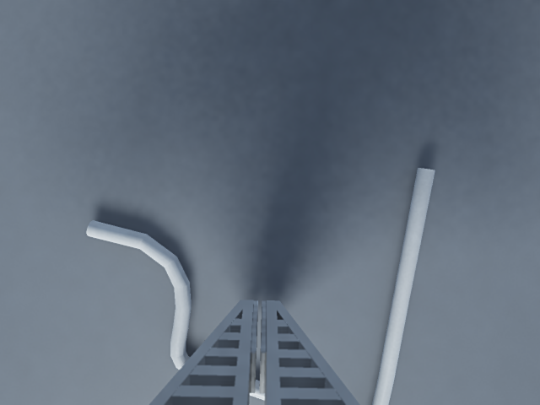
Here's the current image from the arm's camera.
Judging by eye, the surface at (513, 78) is 10 cm from the camera.
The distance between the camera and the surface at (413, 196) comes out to 11 cm.
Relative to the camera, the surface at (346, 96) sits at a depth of 11 cm.
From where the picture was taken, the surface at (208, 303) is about 11 cm away.
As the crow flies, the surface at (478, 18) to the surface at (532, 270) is 7 cm.
